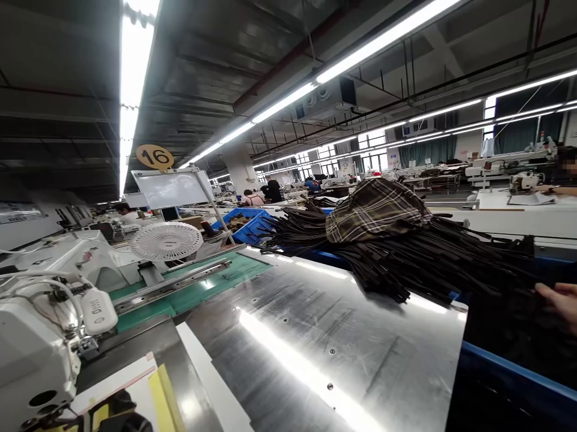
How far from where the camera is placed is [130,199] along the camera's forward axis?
269.7cm

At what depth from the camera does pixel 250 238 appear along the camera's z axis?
143.3 centimetres

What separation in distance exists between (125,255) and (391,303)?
1.01 metres

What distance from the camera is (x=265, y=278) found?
0.61m

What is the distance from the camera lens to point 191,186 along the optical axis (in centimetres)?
102.2

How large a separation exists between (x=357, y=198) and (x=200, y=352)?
2.380 ft

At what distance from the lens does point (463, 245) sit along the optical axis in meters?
0.52

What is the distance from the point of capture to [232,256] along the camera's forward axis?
2.883ft

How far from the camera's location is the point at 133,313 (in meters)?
0.57

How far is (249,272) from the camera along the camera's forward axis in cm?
67.8

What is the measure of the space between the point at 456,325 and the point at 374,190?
57.8 centimetres

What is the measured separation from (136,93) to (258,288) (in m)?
2.37

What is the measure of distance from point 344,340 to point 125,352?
43.3 centimetres

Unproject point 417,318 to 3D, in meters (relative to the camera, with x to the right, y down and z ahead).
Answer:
(0.247, 0.260, 0.338)

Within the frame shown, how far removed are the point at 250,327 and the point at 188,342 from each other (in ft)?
0.40

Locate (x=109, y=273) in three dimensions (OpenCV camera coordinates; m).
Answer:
(-0.623, 0.270, 0.742)

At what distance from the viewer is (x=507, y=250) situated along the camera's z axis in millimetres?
575

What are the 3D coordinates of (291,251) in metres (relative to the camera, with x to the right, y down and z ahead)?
(0.017, 0.212, 0.865)
